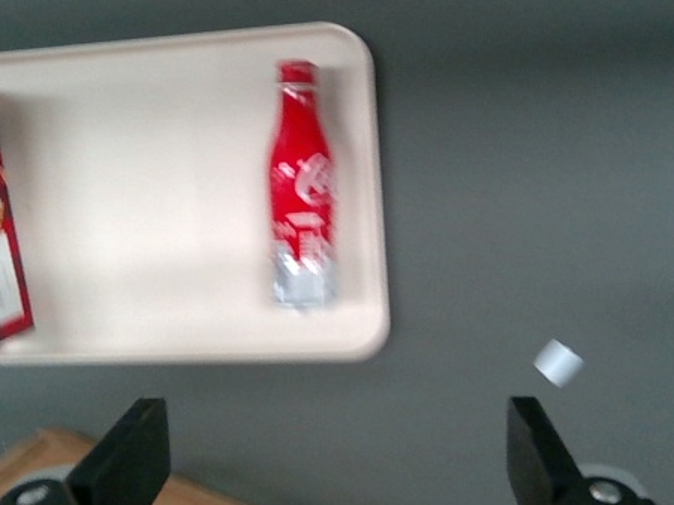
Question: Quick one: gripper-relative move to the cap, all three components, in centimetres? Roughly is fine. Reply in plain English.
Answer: For the tool tip to get to the cap, move it 5 cm to the left, 12 cm up and 30 cm forward.

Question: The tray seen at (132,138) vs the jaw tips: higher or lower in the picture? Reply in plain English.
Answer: The tray seen at (132,138) is higher in the picture.

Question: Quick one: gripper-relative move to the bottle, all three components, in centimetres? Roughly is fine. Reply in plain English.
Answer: For the tool tip to get to the bottle, move it 4 cm to the left, 5 cm up and 29 cm forward.

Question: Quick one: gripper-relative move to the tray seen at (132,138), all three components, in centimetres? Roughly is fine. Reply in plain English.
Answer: For the tool tip to get to the tray seen at (132,138), move it 19 cm to the left, 7 cm up and 34 cm forward.

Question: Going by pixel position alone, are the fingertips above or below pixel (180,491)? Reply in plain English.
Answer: In the frame, the fingertips are above pixel (180,491).

